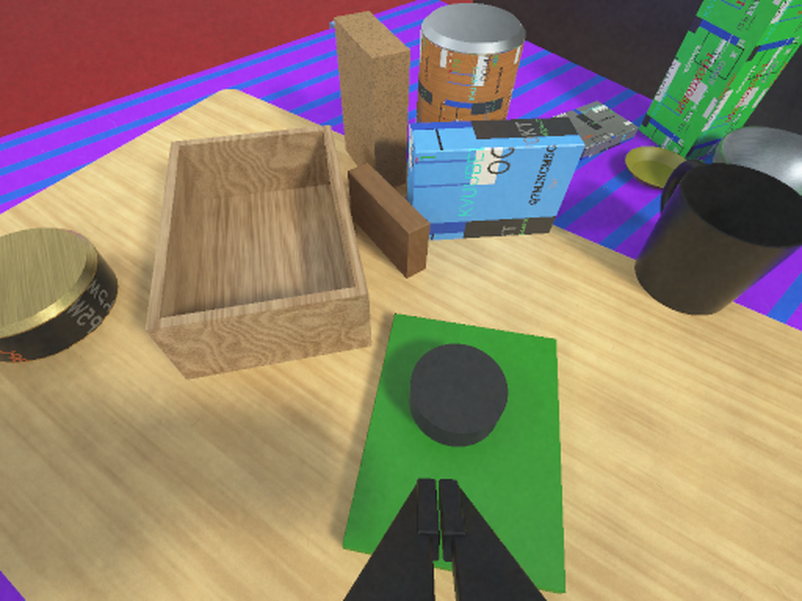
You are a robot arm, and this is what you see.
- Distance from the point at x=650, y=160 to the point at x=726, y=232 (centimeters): 12 cm
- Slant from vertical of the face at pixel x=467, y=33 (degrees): 90°
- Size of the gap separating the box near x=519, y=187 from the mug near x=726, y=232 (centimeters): 6 cm
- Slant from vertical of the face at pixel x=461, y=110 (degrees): 0°
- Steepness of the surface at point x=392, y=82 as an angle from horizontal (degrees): 90°
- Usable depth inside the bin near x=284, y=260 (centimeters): 5 cm
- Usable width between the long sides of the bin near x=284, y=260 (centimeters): 10 cm
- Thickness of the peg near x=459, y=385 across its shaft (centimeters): 5 cm
